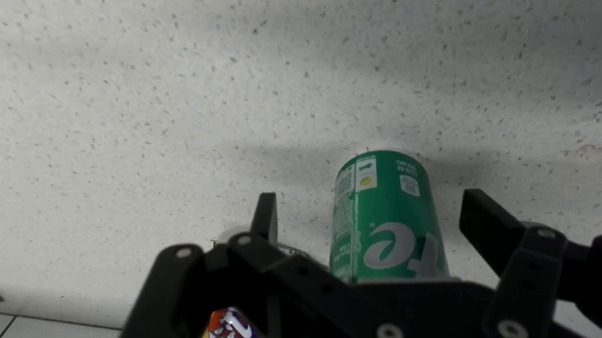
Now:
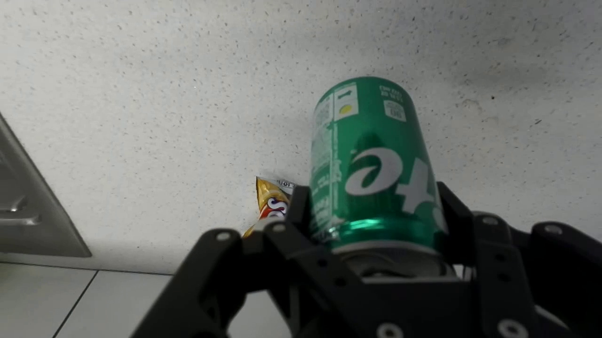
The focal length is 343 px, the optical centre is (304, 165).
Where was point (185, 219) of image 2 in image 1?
[121, 272]
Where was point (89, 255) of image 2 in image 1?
[1, 300]
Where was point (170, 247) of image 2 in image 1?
[105, 299]
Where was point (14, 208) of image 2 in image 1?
out of view
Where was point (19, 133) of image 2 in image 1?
out of view
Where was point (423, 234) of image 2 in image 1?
moved
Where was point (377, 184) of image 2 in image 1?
moved
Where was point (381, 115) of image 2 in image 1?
moved
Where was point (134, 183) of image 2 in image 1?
[39, 224]
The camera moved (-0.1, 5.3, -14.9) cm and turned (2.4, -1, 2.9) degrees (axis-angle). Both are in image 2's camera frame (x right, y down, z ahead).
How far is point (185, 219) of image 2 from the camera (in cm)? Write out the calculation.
Match in image 1: (121, 272)
Lens distortion: small
Without the rotation = (121, 272) rotated by (-2.4, 1, -2.9) degrees = (132, 296)
Shift in y = 296 - 219 = 77 px
Pixels from centre = 296 - 165 = 131 px
Depth = (focal length * move down - pixels from centre * move ahead) / shift = (343 * 5.3 - 131 * (-14.9)) / 77 = (1817.9 - (-1951.9)) / 77 = 3769.8 / 77 = 49.0 cm
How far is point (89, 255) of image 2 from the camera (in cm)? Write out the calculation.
Match in image 1: (1, 300)
Lens distortion: small
Without the rotation = (1, 300) rotated by (-2.4, 1, -2.9) degrees = (14, 330)
Shift in x = 14 - 89 = -75 px
Pixels from centre = 14 - 304 = -290 px
Depth = (focal length * move right - pixels from centre * move ahead) / shift = (343 * (-0.1) - (-290) * (-14.9)) / (-75) = (-34.3 - 4321) / (-75) = -4355.3 / (-75) = 58.1 cm
